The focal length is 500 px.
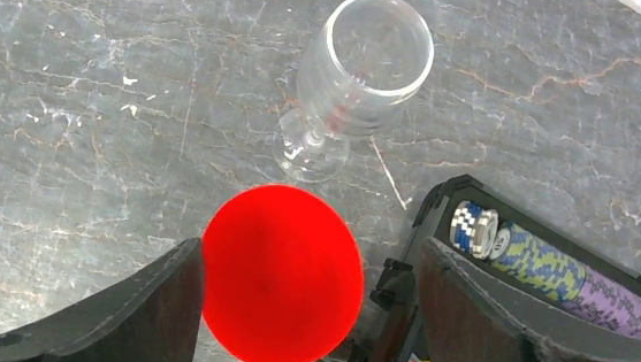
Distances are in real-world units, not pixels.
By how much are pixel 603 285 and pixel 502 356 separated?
1.179ft

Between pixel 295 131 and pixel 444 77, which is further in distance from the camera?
pixel 444 77

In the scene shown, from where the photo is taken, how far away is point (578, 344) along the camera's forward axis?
71 mm

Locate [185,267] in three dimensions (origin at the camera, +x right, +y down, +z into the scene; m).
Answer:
(-0.034, 0.022, 0.123)

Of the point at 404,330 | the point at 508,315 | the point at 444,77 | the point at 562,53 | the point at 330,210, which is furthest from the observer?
the point at 562,53

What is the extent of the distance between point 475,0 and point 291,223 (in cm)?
37.2

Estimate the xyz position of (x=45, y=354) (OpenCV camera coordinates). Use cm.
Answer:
(-3.6, 2.3, 6.4)

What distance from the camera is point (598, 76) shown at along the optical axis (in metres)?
0.52

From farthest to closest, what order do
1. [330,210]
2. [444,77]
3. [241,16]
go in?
[444,77] > [241,16] > [330,210]

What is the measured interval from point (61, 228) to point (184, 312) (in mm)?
291

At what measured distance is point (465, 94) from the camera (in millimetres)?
473

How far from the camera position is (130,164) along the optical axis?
1.274 feet

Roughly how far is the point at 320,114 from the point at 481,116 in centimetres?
23.9

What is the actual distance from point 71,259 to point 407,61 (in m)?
0.28

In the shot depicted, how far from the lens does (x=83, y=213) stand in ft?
1.22

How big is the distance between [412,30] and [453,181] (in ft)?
0.52

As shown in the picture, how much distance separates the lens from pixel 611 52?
52.7cm

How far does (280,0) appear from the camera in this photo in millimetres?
451

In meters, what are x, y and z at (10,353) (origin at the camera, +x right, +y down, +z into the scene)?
(-0.042, 0.023, 0.065)

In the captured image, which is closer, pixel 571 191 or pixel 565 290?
pixel 565 290

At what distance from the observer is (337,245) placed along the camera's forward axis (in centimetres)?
23.9

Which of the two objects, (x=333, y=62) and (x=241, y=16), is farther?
(x=241, y=16)

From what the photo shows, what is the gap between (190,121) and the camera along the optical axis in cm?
40.7
